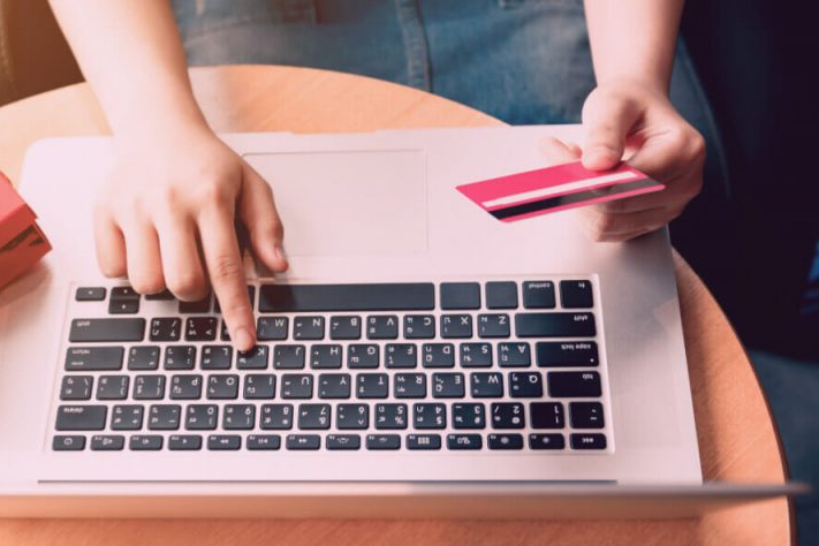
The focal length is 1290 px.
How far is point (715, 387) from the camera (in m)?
0.596
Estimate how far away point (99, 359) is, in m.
0.609
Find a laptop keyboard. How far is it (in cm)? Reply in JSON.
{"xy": [339, 368], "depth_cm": 59.1}
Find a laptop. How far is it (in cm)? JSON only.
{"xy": [339, 359], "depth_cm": 59.2}
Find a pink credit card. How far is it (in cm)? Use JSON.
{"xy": [555, 190], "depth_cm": 56.4}
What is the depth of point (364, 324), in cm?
60.2
